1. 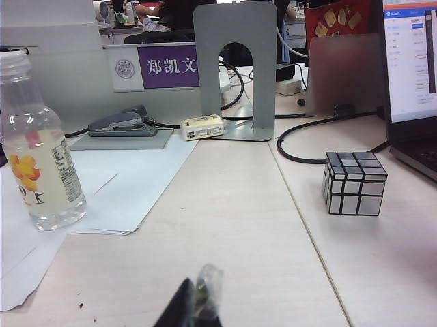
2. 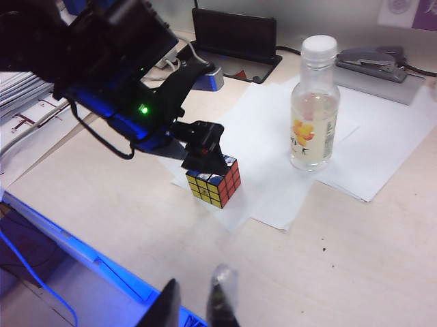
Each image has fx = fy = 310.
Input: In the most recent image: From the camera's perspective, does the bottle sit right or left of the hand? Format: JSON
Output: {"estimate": "right"}
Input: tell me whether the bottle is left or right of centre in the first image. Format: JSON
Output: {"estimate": "left"}
